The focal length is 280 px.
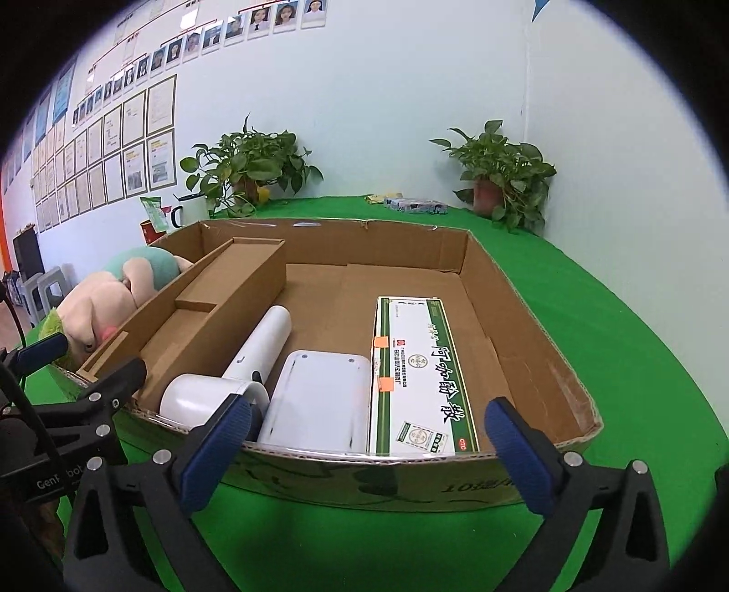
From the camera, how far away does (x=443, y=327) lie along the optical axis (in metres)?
0.221

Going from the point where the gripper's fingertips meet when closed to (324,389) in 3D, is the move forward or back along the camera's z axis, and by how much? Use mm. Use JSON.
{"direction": "forward", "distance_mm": 51}

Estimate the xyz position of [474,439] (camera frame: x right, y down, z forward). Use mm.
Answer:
(59, 69, 135)

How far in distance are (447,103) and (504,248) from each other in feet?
2.366

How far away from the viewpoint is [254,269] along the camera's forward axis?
0.851ft

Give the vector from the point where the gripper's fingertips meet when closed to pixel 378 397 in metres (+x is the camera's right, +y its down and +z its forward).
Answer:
(0.006, 0.013, 0.034)

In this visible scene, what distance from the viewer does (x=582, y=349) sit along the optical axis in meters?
0.273

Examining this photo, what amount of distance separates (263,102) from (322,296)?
110.6cm

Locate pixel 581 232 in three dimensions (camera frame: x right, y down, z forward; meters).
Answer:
(0.587, -0.227, 0.576)

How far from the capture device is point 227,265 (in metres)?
0.278

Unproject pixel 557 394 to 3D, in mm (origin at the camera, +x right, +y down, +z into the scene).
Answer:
(120, 50, 142)

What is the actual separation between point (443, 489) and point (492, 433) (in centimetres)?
4.2

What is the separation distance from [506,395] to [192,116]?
1.555 m

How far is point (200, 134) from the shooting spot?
3.096 ft

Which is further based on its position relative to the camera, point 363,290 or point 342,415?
point 363,290

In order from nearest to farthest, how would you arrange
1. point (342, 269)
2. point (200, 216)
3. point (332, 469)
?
point (332, 469)
point (342, 269)
point (200, 216)

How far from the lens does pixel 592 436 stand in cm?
9.1

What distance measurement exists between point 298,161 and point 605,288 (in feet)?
3.497

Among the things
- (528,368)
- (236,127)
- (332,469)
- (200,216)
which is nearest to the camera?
(332,469)

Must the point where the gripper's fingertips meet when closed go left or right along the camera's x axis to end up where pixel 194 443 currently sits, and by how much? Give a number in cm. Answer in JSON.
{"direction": "left", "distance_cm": 5.4}

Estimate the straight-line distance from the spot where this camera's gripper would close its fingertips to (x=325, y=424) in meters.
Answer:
0.046

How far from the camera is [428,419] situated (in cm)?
14.8

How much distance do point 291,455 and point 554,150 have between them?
103.8 centimetres

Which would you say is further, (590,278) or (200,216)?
(200,216)

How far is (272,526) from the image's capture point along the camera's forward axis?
12.1 centimetres

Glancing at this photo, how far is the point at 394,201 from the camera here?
0.854 m

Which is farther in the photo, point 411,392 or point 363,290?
point 363,290
